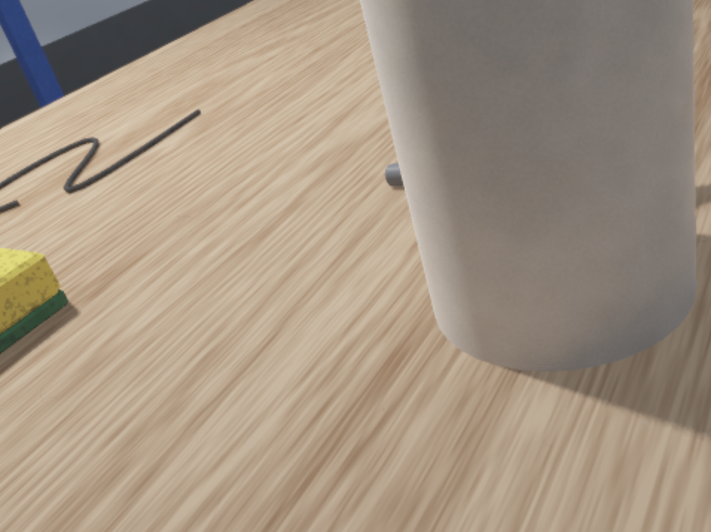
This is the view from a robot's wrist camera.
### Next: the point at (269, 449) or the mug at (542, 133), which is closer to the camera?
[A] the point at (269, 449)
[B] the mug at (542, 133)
[B]

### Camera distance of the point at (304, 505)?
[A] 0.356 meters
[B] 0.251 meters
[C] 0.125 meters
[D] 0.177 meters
[D]

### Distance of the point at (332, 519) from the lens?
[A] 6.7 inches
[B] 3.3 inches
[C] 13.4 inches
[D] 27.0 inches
[A]

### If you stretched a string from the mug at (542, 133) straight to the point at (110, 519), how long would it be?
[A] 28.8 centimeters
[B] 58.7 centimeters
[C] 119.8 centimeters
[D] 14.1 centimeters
[D]

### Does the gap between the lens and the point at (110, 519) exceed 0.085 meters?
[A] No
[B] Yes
[B]

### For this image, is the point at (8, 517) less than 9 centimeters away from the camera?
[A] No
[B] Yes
[A]

